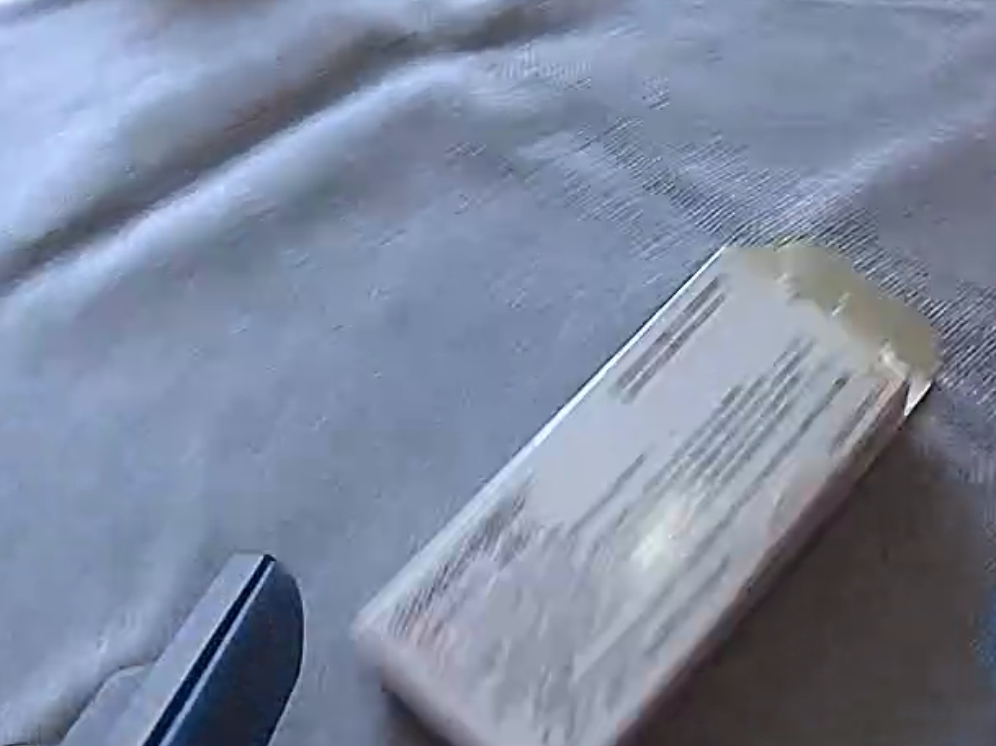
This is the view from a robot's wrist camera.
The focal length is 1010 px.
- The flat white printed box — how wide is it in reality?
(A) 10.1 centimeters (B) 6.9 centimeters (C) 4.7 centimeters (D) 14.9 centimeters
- C
